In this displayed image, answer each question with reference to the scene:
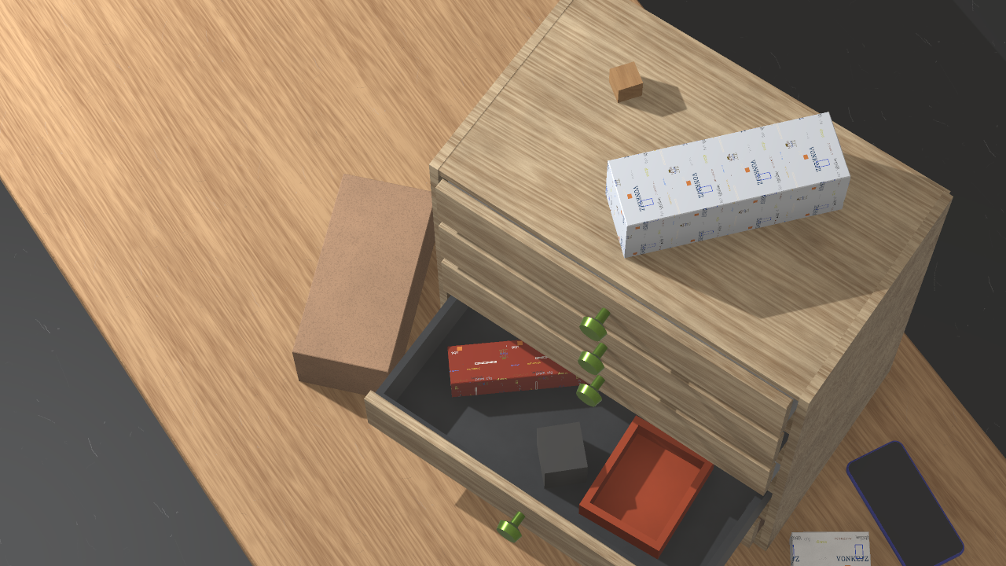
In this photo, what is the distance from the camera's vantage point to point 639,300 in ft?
7.48

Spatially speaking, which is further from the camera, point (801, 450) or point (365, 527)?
point (365, 527)

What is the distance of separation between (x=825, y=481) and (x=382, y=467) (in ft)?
1.60

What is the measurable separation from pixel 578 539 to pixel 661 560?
4.43 inches

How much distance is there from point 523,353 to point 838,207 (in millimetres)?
430

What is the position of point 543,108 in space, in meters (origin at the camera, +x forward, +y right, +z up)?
(2.354, 0.039, 0.169)

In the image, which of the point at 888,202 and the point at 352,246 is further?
the point at 352,246

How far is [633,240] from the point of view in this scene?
7.402 ft

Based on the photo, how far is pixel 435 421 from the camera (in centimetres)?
258.7

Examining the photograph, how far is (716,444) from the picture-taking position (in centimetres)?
242.4

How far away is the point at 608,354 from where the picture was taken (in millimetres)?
2409

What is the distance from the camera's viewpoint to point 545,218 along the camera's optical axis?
2305 mm

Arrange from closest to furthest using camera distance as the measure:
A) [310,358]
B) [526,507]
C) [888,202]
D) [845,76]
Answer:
[888,202] → [526,507] → [310,358] → [845,76]

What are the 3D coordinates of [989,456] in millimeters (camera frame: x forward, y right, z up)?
(2671, 536, -191)

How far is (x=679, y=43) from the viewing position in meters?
2.38

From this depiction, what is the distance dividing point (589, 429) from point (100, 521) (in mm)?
1208

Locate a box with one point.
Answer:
[365,285]

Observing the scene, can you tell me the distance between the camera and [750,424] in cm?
232.5
